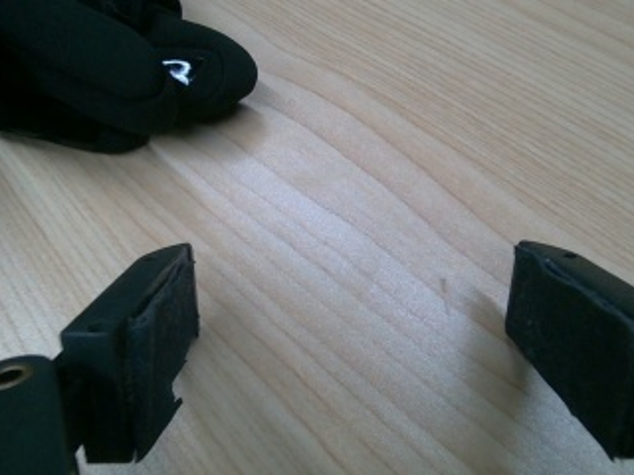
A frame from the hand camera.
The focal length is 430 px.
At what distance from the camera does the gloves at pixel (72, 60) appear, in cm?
10.9cm.

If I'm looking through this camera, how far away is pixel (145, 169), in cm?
12.7cm.

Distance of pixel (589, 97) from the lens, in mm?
143mm.

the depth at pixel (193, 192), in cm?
12.3cm.

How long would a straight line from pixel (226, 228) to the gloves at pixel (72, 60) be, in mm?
58mm.

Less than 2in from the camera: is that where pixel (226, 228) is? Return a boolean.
False

